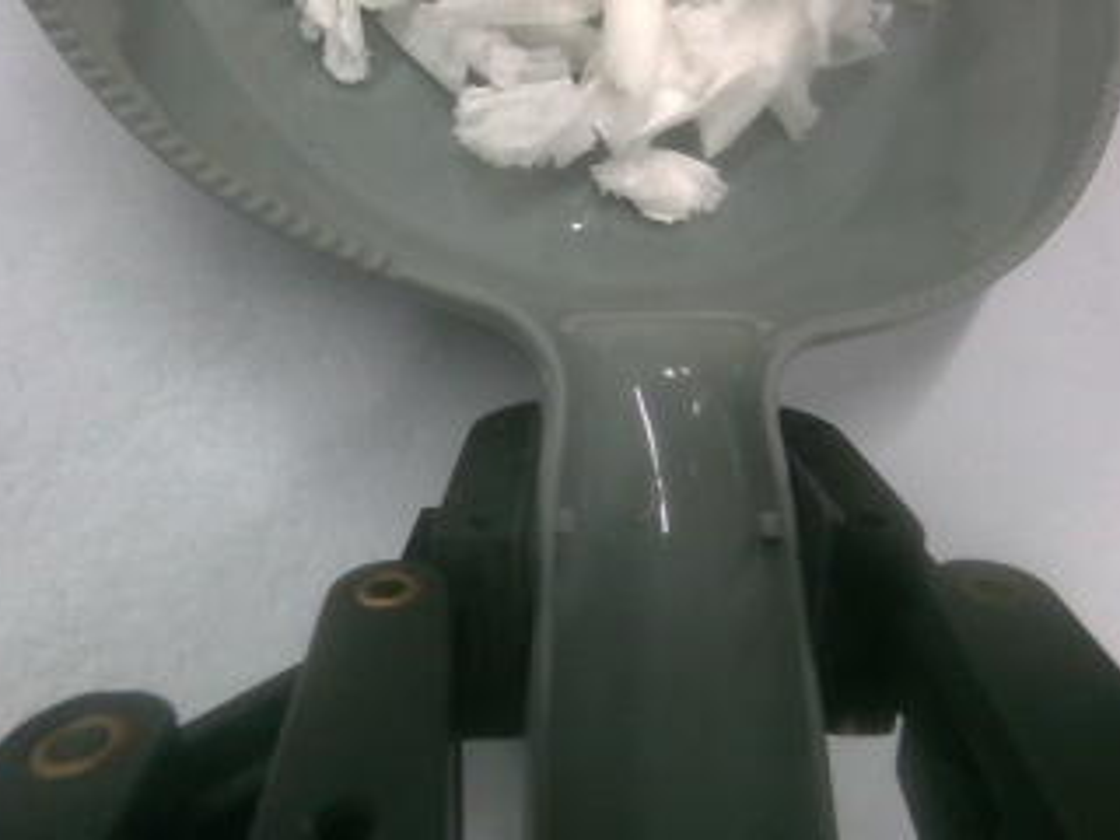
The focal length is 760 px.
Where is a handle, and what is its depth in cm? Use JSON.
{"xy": [673, 708], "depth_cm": 6.8}
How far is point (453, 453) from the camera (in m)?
0.115
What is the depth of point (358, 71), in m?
0.106
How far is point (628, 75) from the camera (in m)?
0.106
